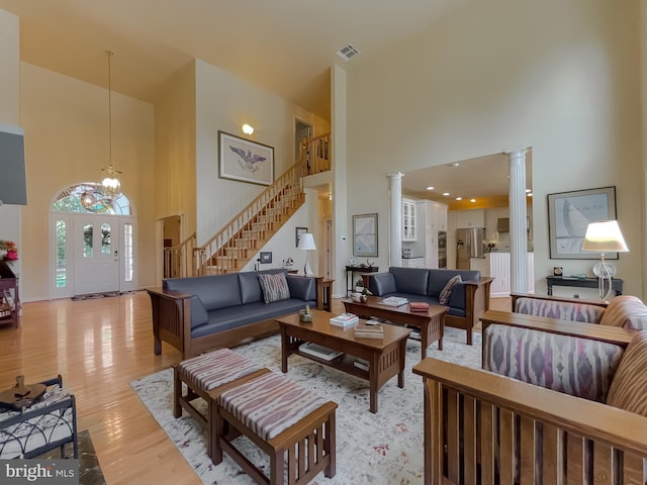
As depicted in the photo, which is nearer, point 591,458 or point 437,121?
point 591,458

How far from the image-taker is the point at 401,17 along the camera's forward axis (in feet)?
17.4

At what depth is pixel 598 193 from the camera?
3.87 meters

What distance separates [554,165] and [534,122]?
0.73 metres

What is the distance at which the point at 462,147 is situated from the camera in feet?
16.6

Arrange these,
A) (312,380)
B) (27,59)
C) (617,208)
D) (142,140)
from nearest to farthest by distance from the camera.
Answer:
(312,380)
(617,208)
(27,59)
(142,140)

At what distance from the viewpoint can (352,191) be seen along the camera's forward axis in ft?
21.9

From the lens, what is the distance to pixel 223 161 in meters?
6.53

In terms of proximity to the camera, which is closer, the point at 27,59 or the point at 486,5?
the point at 486,5

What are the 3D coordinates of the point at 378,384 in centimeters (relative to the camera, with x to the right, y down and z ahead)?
(41, 105, 212)

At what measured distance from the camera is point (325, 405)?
147 centimetres

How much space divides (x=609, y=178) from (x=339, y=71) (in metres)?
5.44

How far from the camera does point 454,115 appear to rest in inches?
204

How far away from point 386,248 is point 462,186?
269 cm

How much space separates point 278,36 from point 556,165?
539cm

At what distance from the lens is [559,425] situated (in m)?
0.95

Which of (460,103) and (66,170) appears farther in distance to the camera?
(66,170)

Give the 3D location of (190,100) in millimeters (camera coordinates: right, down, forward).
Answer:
(-2878, -3074, 6234)

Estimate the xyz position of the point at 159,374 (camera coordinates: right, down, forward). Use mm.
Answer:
(-1544, 1240, 2707)

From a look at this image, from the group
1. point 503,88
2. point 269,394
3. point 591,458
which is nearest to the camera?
point 591,458

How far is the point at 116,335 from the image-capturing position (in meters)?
3.84

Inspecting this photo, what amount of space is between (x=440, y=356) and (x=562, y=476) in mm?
2208

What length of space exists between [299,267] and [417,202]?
11.3 ft
